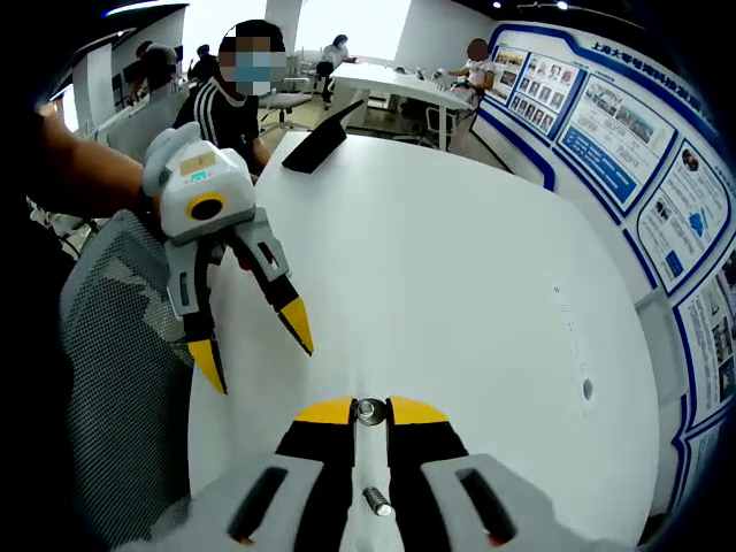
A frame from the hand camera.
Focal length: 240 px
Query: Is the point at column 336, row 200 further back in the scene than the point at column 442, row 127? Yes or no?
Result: No
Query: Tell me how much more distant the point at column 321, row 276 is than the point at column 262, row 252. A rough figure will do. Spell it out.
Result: Five inches
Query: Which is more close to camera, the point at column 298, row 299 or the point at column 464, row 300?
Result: The point at column 298, row 299
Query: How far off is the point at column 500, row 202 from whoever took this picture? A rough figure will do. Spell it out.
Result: Twenty-one inches
